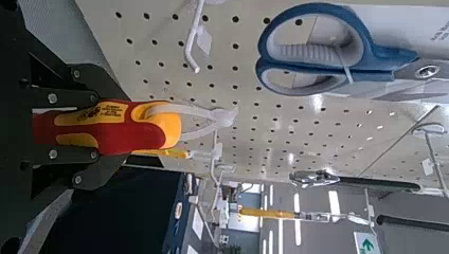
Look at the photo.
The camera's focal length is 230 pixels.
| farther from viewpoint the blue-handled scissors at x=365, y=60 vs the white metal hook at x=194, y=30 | the white metal hook |
